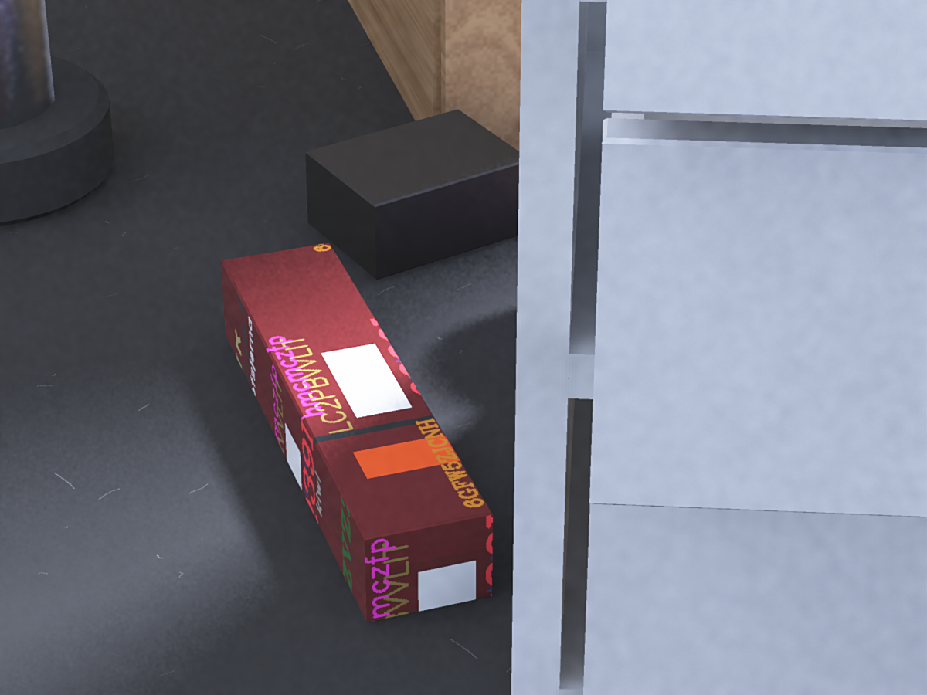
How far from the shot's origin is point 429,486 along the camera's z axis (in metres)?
0.768

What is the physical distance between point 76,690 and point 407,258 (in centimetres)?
27.9

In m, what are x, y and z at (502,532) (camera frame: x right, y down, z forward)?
(0.013, 0.063, 0.804)

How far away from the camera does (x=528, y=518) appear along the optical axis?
26.74 inches

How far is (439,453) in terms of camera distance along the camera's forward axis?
78.4cm

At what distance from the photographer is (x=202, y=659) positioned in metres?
0.747

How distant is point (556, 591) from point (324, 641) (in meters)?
0.098

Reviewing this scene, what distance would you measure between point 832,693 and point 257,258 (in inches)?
12.13

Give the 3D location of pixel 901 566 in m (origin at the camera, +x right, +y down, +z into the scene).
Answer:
(0.123, 0.062, 0.665)

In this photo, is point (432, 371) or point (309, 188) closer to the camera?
point (432, 371)

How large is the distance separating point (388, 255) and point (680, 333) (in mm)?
398

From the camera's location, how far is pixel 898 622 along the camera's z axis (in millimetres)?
675

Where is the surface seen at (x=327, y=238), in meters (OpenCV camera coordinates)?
(-0.057, -0.045, 0.977)

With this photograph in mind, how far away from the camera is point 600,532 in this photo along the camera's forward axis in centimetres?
66.6

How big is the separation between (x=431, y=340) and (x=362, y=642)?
0.185 meters

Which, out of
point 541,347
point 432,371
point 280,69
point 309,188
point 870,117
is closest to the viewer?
point 870,117

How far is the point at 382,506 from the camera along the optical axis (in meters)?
0.758

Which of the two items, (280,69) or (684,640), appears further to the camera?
(280,69)

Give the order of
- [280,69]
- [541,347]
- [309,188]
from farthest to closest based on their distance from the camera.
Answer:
[280,69] → [309,188] → [541,347]

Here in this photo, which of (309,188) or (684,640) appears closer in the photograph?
(684,640)

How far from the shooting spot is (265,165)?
1035mm

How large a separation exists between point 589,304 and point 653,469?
102mm

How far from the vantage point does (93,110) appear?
3.292 ft
